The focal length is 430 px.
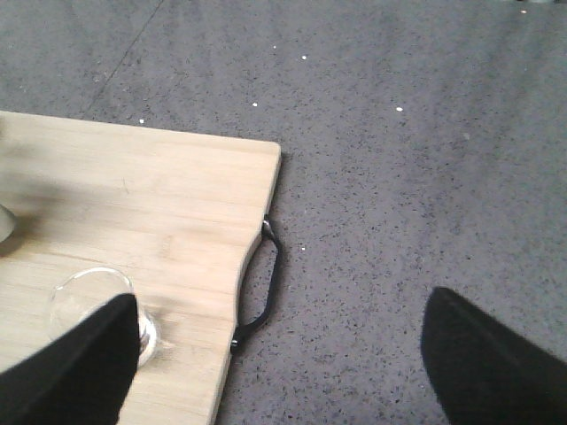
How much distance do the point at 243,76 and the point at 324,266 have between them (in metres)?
0.261

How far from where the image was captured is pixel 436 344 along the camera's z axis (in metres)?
0.109

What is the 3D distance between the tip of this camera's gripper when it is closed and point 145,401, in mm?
196

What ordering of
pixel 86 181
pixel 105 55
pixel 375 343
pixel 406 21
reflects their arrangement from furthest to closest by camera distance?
pixel 406 21
pixel 105 55
pixel 86 181
pixel 375 343

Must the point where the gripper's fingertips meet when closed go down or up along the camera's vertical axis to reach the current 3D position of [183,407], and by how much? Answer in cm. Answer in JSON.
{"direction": "down", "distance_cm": 9.2}

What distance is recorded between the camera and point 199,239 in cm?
34.2

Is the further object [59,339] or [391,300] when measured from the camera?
[391,300]

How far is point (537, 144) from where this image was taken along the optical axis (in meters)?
0.425

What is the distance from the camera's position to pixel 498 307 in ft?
1.058

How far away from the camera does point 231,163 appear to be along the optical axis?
39.1cm

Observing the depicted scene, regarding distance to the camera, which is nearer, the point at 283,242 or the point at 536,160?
the point at 283,242

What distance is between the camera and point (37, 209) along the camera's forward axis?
363 mm

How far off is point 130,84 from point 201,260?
263mm

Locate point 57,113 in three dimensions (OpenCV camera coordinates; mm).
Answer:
(-242, -94, 460)

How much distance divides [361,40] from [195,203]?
0.317m

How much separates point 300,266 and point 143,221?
0.133 metres

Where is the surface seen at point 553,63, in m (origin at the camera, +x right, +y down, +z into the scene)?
(0.307, -0.162, 0.505)

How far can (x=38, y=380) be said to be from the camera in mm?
74

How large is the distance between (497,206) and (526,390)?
13.35 inches

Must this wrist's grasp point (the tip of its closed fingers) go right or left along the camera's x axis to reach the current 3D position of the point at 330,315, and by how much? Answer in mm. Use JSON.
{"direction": "right", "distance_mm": 31}

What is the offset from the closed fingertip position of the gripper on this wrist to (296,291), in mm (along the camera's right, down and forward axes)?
(6, 36, 214)

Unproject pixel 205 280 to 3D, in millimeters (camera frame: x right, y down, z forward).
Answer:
(-60, 57, 320)

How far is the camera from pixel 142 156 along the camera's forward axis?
1.310 feet

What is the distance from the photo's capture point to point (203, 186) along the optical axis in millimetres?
376

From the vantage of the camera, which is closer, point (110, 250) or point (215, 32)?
point (110, 250)

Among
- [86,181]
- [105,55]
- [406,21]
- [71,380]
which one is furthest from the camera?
[406,21]

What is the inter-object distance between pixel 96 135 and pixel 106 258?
0.470ft
